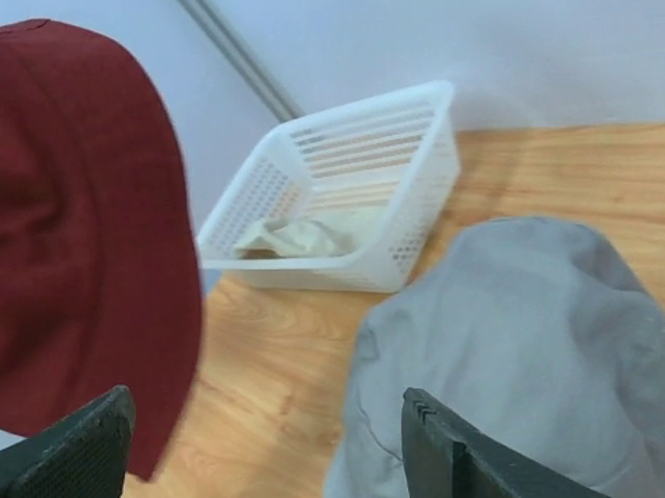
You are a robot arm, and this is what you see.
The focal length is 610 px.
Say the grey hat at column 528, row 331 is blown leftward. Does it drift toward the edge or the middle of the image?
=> The middle
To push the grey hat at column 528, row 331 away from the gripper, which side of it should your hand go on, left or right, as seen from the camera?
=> Left
